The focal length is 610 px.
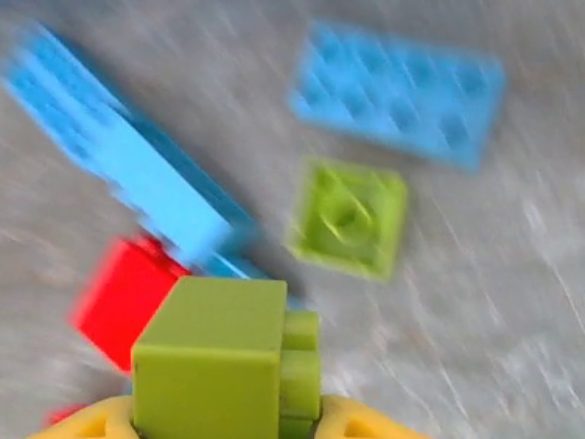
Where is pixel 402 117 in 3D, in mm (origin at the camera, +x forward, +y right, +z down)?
(200, 35, -33)

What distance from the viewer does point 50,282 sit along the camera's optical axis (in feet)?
0.86

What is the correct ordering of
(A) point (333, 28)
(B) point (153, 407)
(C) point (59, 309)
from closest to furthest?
(B) point (153, 407)
(A) point (333, 28)
(C) point (59, 309)

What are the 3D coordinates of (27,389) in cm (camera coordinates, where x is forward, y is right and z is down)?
(26.3, -11.9, 7.6)

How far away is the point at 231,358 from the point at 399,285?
144 mm

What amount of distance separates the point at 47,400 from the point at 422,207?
0.18 m

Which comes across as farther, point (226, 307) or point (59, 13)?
point (59, 13)

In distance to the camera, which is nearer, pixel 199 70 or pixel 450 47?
pixel 450 47

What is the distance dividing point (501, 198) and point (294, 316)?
12.9cm

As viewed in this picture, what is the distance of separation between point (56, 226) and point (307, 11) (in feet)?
0.47

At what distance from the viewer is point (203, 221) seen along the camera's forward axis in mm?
207

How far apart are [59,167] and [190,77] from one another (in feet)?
0.24

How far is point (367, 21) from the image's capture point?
0.23 metres

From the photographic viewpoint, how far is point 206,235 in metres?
0.21

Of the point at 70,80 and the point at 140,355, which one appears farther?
the point at 70,80

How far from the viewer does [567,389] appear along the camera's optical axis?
0.652 feet

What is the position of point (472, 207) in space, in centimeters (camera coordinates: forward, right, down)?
(21.1, 6.0, -0.4)

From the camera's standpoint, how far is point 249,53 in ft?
0.79

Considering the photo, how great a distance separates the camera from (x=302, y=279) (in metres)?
0.23

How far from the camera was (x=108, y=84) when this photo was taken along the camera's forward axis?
0.24 metres

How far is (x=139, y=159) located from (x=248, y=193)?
0.04m

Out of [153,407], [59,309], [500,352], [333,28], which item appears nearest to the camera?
[153,407]

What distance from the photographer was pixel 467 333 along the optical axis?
0.21 metres
